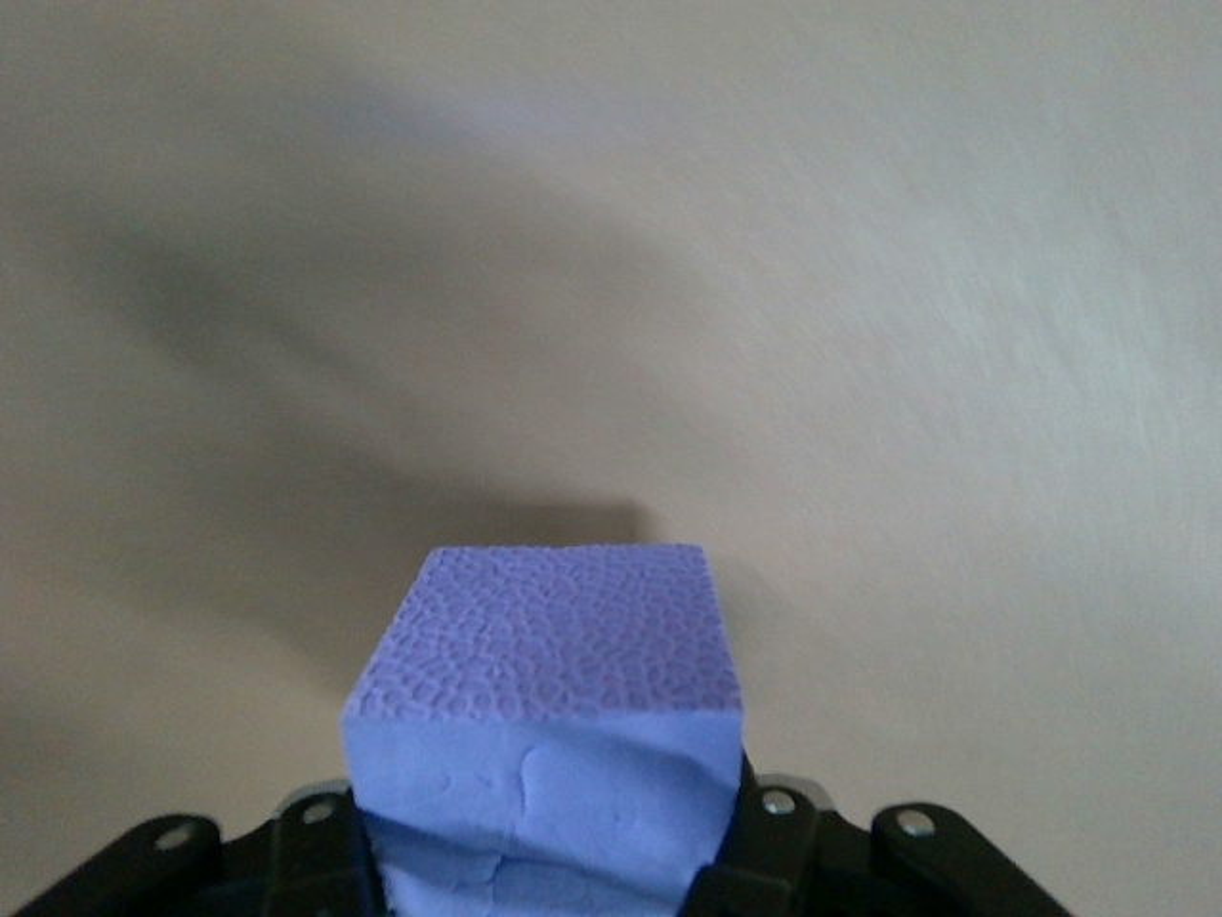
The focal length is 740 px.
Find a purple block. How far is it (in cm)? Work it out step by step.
Position in the image: (541, 721)
Edge pixels: (344, 733), (739, 728)
Size in the image = sqrt((739 - 344)^2 + (733 - 728)^2) = 395 px
Physical size ≈ 5.6 cm
Distance from the camera = focal length * physical size / size in the image = 740 * 5.6 / 395 = 10.5 cm
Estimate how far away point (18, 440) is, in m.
0.188
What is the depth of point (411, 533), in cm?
18.7
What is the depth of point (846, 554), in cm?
18.1
